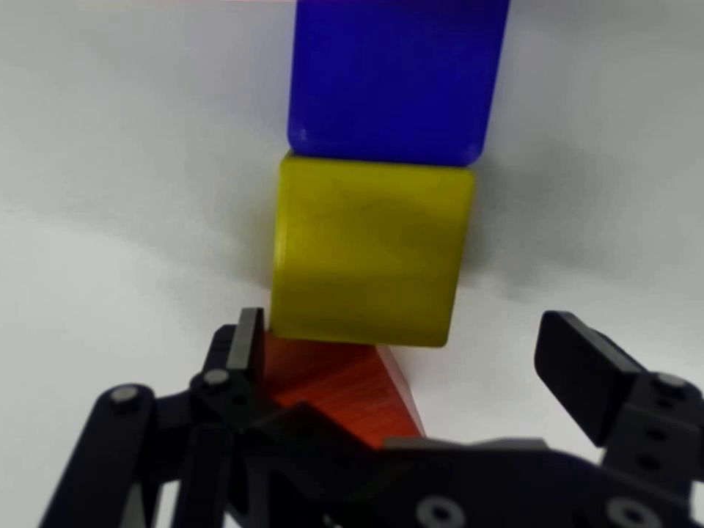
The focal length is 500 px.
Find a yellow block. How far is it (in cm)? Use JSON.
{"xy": [371, 217], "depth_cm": 12.9}
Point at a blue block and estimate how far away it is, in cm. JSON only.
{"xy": [394, 61], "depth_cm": 11.8}
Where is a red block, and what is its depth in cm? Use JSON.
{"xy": [342, 376], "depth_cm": 14.8}
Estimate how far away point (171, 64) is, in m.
0.166
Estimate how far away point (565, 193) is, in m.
0.176
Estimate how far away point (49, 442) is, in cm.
20.9
